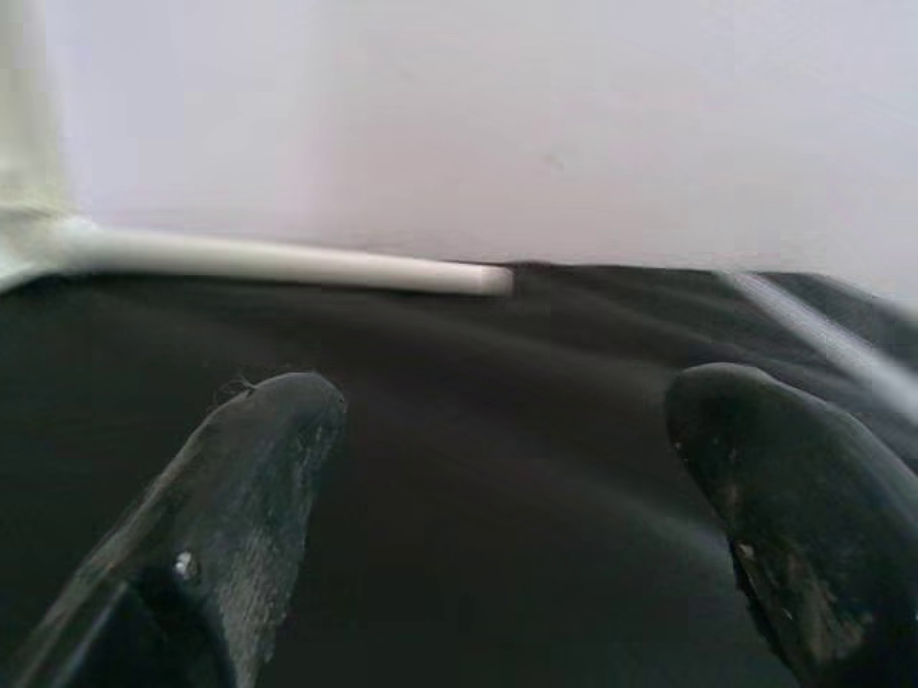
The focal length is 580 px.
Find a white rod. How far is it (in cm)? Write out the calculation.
Pixel: (91, 247)
Edges: (55, 241), (505, 293)
Apparent size = √((505 - 55)² + (293 - 241)²) = 453 px
Physical size ≈ 39.3 cm
Distance = focal length × physical size / apparent size = 580 × 39.3 / 453 = 50.3 cm
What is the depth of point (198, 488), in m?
0.062
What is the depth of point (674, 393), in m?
0.096
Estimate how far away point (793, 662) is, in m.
0.068
